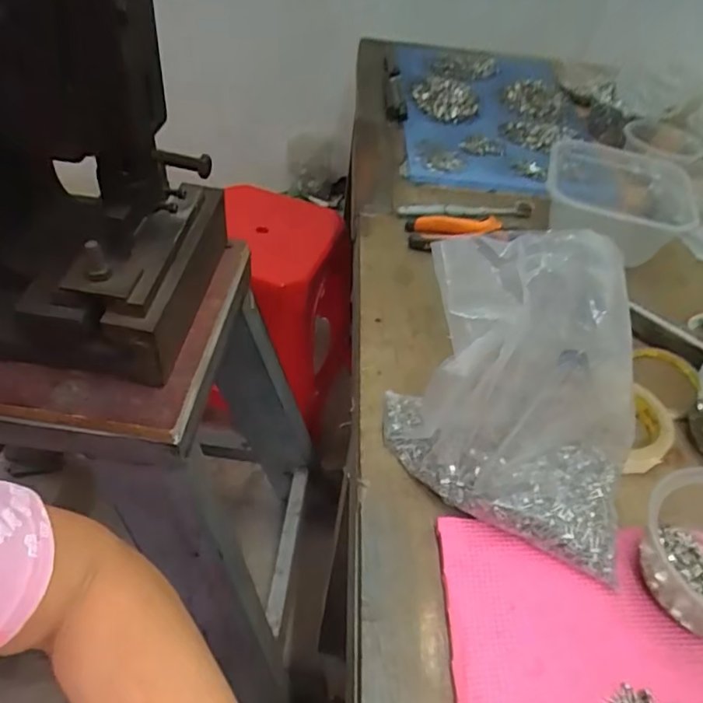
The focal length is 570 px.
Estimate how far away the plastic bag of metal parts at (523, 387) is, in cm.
40.3
